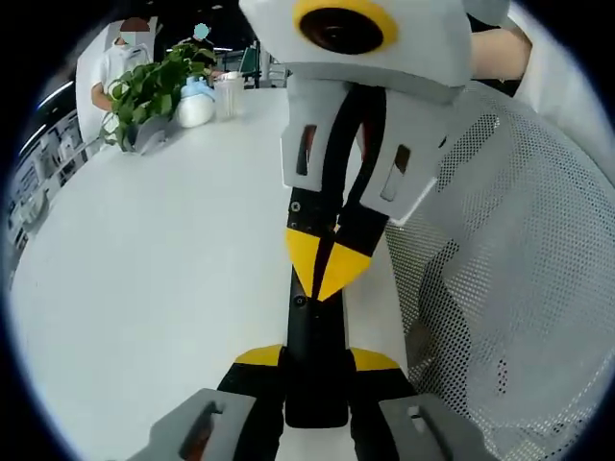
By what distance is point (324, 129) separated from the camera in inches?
3.26

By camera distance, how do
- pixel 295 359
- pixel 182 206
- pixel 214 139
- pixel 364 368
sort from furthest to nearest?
pixel 214 139 → pixel 182 206 → pixel 295 359 → pixel 364 368

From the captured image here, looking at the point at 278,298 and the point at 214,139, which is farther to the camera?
the point at 214,139

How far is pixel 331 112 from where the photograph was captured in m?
0.078

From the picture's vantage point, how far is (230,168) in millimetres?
268

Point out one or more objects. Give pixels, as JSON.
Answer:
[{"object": "perforated white garment", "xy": [509, 288]}]

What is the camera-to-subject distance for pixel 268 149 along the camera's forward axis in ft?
1.044

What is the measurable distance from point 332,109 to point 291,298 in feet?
0.379

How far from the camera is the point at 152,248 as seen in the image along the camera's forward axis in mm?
164

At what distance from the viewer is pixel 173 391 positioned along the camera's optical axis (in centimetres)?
8.9

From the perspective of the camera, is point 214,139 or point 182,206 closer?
point 182,206

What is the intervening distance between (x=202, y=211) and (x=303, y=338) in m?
0.183

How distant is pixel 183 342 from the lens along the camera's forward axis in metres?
0.116

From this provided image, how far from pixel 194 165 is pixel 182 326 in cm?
26.7

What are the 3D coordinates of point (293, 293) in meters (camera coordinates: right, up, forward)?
(-0.017, -0.032, 0.136)

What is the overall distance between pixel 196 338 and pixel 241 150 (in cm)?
30.9

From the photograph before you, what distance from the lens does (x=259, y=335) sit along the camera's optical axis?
13.1 cm

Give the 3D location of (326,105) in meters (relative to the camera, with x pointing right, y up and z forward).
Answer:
(0.004, 0.065, 0.077)
